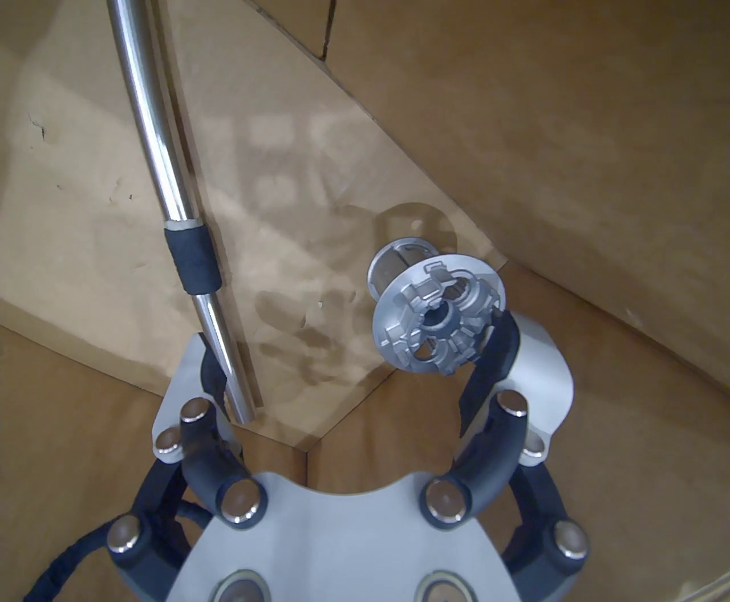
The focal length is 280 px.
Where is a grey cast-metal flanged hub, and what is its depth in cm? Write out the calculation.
Location: (432, 318)
Endpoints: (407, 370), (448, 254)
Size in pixels = sqrt((448 - 407)^2 + (370 - 254)^2) = 123 px
Physical size ≈ 5.7 cm
Distance from the camera = focal length * physical size / size in pixels = 280 * 5.7 / 123 = 13.0 cm
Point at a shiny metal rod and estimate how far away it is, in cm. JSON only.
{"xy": [138, 51], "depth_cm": 8.7}
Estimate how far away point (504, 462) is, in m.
0.064
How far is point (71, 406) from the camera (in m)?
0.152
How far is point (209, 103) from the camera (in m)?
0.110
